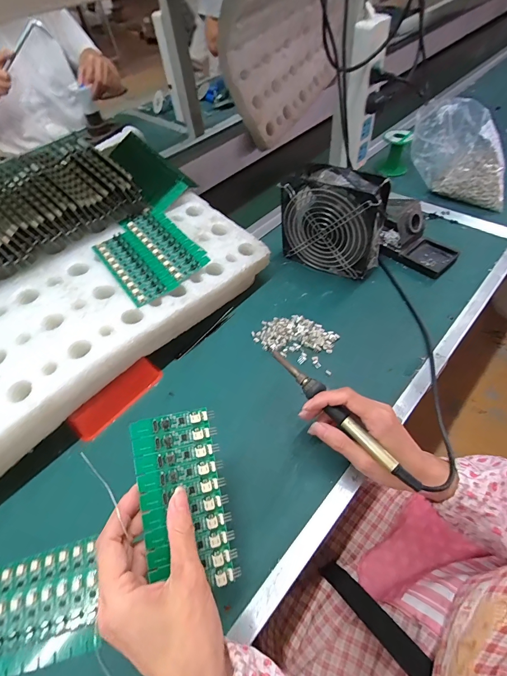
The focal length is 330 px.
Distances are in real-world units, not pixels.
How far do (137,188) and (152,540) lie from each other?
493mm

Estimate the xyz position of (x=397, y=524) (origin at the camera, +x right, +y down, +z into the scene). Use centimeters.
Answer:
(20.0, 26.0, 45.3)

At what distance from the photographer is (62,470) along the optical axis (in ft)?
1.313

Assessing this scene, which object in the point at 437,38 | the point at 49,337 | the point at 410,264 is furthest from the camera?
the point at 437,38

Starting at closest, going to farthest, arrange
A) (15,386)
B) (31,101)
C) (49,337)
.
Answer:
1. (15,386)
2. (49,337)
3. (31,101)

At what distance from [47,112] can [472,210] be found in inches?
48.64

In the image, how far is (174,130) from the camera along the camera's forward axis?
101.7cm

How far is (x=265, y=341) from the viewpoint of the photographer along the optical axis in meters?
0.486

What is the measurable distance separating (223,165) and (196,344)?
0.531 m

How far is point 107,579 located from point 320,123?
103.8 cm

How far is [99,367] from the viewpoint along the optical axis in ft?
1.230

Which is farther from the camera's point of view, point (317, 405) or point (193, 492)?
point (317, 405)

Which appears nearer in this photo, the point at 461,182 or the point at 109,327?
the point at 109,327

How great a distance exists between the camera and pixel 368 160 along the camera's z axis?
73.2cm

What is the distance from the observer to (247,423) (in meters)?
0.414

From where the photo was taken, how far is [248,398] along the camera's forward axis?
43.3 cm

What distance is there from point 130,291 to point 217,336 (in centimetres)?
13.6

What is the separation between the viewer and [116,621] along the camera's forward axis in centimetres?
19.9

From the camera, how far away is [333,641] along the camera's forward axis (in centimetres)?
37.9

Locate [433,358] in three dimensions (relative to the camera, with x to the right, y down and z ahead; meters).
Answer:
(0.240, 0.028, 0.440)

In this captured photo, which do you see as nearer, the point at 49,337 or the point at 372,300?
the point at 49,337

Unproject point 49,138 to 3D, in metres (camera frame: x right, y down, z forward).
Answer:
(-0.656, -0.640, 1.082)

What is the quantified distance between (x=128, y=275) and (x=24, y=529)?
0.319m
